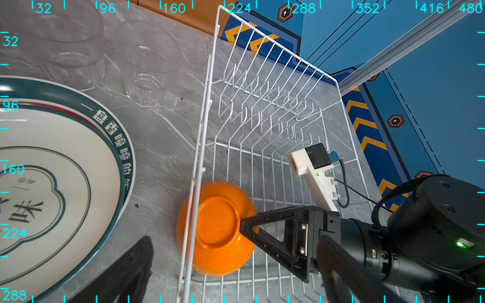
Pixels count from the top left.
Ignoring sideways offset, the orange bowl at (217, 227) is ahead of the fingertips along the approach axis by 0.083 m.
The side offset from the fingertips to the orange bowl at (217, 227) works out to 0.021 m left.
